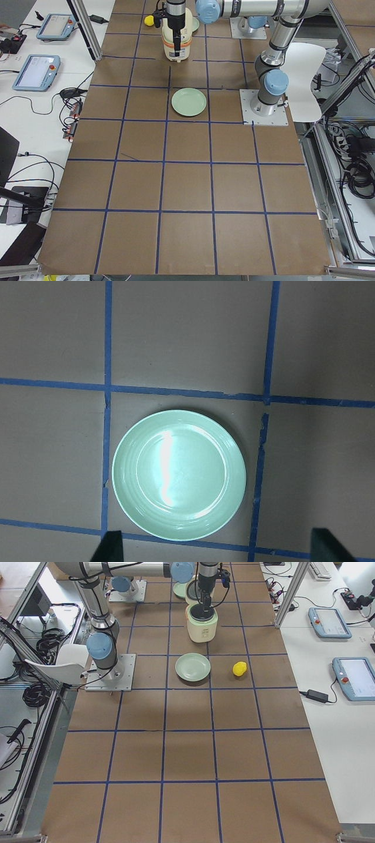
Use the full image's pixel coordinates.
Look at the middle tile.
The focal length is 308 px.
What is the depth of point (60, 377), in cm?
48.1
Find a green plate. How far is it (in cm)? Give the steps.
Position in the image: (178, 474)
Endpoints: (112, 475), (246, 475)
Size in the image = 246 − 112 = 134 px
True size ≈ 20.5 cm
Depth = focal length × true size ÷ size in the image = 308 × 20.5 ÷ 134 = 47.1 cm
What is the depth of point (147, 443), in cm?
47.6
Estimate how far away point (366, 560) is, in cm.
47.8
